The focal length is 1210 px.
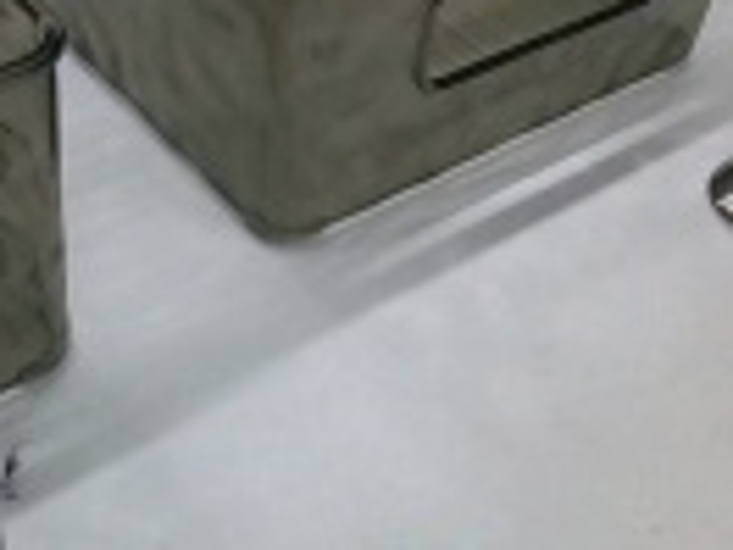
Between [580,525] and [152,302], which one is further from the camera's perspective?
[152,302]

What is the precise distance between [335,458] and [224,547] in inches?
1.18

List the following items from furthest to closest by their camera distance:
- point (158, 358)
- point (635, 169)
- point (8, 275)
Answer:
point (635, 169) → point (158, 358) → point (8, 275)

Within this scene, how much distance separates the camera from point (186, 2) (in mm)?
258

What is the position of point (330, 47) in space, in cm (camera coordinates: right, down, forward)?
(-0.7, -4.4, 23.9)

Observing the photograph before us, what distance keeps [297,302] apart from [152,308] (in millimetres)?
31

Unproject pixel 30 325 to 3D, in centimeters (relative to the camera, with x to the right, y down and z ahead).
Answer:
(-6.4, 1.0, 22.9)

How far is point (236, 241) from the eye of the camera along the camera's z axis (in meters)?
0.274

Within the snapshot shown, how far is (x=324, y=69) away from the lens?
0.242 metres

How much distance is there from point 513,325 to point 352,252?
4.0cm

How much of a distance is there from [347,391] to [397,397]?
0.010m

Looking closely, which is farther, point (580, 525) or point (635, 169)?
point (635, 169)

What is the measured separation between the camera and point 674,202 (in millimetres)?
302

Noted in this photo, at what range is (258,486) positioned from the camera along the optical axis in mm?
228

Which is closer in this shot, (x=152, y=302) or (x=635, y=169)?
(x=152, y=302)

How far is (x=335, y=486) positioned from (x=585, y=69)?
13.5 centimetres

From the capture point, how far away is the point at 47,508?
219mm

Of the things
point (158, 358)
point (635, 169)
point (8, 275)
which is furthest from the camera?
point (635, 169)

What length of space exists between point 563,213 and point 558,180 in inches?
0.47

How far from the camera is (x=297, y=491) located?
0.229m

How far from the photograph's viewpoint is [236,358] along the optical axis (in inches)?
9.82

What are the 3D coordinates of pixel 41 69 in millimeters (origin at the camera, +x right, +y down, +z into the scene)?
(-51, -32, 189)

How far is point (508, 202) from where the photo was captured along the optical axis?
294 mm
